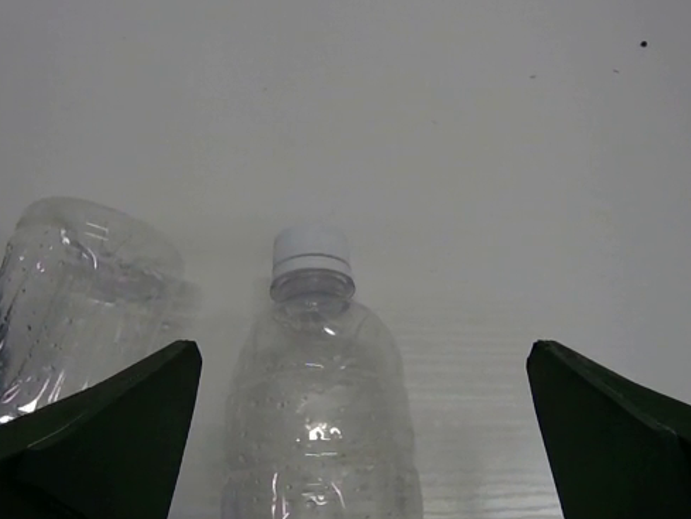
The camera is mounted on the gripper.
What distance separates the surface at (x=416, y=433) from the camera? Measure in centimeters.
21.5 centimeters
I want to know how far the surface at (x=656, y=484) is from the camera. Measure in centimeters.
8.2 centimeters
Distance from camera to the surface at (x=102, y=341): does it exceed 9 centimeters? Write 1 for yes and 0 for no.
1
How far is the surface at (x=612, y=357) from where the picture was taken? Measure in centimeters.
22.2 centimeters
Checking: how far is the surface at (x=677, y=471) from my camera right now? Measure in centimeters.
7.7 centimeters
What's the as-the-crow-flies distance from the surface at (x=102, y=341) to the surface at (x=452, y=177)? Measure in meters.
0.171 meters
